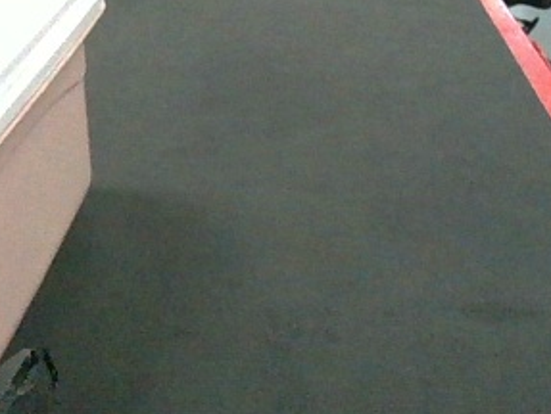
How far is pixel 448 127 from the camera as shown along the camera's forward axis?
0.658 meters

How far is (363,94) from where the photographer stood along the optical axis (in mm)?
715

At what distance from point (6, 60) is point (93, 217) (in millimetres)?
195

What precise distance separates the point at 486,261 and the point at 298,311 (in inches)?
5.13

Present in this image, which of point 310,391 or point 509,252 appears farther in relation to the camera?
point 509,252

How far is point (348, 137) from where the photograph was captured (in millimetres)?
643

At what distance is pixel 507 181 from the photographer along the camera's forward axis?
578 millimetres

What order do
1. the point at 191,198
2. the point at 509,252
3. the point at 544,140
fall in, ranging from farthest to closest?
the point at 544,140
the point at 191,198
the point at 509,252

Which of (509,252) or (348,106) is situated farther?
(348,106)

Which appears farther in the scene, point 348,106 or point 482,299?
point 348,106

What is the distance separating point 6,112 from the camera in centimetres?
33.3

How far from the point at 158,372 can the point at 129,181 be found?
0.676 feet

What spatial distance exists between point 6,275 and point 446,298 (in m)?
0.246

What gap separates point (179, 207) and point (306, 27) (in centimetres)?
40.0

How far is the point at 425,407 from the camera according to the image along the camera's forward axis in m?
0.385

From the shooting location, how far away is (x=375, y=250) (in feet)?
1.644

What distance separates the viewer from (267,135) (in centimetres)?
64.6

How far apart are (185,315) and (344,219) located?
142 millimetres

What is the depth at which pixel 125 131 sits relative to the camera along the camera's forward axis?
64.8 cm

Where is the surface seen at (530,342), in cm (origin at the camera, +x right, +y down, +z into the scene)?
(14.1, 7.5, 42.5)

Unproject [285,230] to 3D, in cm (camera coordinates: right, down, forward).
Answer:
(0.6, 1.6, 51.9)

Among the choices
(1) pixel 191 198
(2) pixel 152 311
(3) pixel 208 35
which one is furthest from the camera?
(3) pixel 208 35

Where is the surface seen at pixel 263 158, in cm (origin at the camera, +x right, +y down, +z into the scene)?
(-1.0, -3.9, 60.8)
